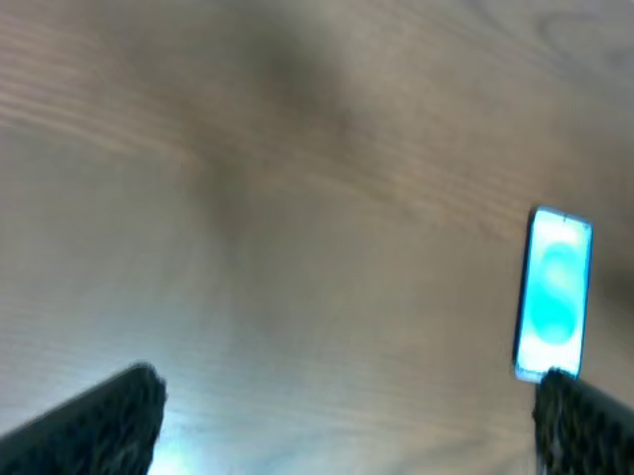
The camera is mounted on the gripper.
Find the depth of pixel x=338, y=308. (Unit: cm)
35.6
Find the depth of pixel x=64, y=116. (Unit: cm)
32.6
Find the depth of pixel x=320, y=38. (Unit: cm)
38.4
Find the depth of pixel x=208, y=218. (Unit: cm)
34.1
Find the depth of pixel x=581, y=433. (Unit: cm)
7.2
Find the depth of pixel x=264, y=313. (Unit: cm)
34.1
